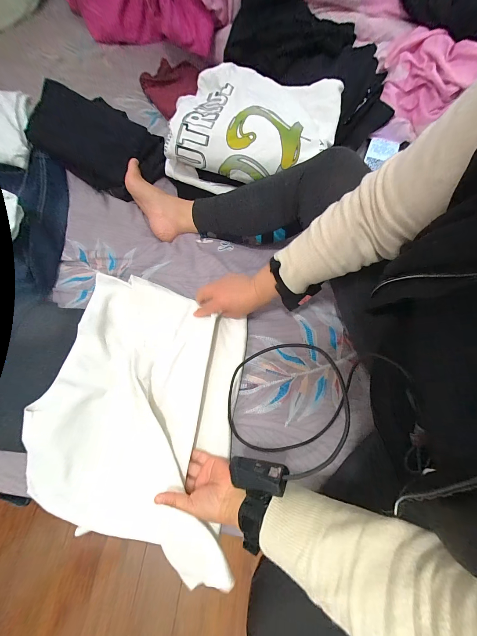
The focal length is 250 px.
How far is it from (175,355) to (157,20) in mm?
853

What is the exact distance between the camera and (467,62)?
1.828 ft

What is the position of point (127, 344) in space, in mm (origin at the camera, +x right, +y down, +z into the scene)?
(-210, 49, 476)

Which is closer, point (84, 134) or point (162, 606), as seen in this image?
point (84, 134)

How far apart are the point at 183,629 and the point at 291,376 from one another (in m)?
0.888

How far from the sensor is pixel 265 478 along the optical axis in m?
0.294

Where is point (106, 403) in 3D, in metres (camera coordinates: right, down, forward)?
(-0.228, 0.149, 0.437)

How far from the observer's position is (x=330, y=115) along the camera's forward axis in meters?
0.535

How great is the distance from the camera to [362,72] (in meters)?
0.622

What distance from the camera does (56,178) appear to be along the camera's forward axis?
61.2cm

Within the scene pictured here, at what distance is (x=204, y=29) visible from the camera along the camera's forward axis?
658 millimetres

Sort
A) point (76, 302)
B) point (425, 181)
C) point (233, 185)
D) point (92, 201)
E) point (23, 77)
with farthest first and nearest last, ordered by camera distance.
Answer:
point (23, 77), point (92, 201), point (233, 185), point (76, 302), point (425, 181)

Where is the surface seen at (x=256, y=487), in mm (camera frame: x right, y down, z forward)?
(22, 200, 297)

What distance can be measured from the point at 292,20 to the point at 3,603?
183.6cm

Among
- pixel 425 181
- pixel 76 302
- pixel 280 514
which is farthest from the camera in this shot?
pixel 76 302

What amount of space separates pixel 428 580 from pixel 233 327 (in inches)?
14.92

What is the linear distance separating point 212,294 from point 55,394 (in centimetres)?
30.6

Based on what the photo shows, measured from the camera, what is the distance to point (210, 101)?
1.725 ft

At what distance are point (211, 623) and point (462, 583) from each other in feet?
3.169

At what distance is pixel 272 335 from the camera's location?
0.495 m

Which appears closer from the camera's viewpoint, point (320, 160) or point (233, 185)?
point (320, 160)

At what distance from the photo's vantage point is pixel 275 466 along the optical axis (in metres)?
0.305
